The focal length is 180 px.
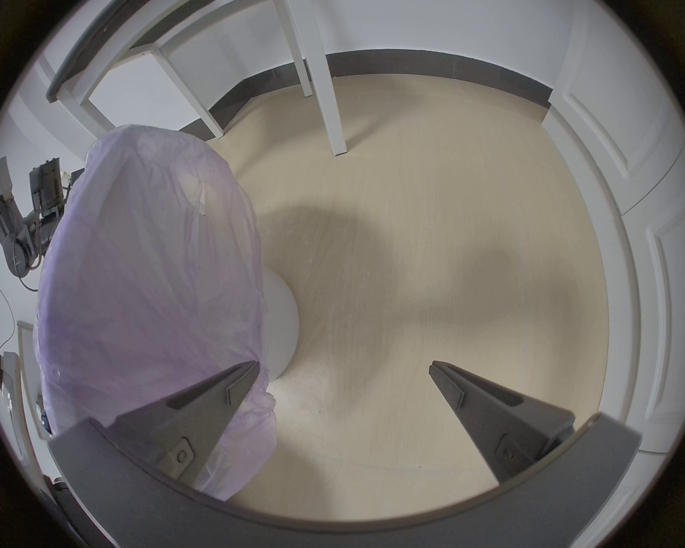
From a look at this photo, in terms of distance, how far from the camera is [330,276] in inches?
10.11

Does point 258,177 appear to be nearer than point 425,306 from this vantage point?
No

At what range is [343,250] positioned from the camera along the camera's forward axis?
0.866 feet

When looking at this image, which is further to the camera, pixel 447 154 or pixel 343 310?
pixel 447 154

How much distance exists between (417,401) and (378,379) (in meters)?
0.059

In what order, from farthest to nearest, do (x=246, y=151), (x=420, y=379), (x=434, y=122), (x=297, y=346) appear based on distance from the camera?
1. (x=246, y=151)
2. (x=434, y=122)
3. (x=297, y=346)
4. (x=420, y=379)

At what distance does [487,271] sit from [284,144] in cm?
48.0

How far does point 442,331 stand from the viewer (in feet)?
0.688

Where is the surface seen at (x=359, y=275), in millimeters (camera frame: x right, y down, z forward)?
(23, 1, 250)

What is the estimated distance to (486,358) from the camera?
187 mm

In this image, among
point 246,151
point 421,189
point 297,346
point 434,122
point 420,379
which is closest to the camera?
point 420,379

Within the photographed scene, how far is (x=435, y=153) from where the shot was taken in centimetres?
28.8

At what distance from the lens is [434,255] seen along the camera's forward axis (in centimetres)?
23.8

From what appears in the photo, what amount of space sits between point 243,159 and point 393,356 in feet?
1.738

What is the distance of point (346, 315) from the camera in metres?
0.238

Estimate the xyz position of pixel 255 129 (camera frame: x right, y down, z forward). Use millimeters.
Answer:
(-256, -431, 429)

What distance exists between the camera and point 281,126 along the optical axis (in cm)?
40.3

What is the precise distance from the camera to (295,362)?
0.232 metres

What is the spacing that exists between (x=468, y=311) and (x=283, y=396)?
274 mm

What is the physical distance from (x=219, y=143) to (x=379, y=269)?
65.4 centimetres

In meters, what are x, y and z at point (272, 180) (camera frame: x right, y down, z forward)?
(-0.142, -0.192, 0.337)

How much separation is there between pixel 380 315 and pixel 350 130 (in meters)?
0.391

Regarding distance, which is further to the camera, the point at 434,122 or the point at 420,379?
the point at 434,122
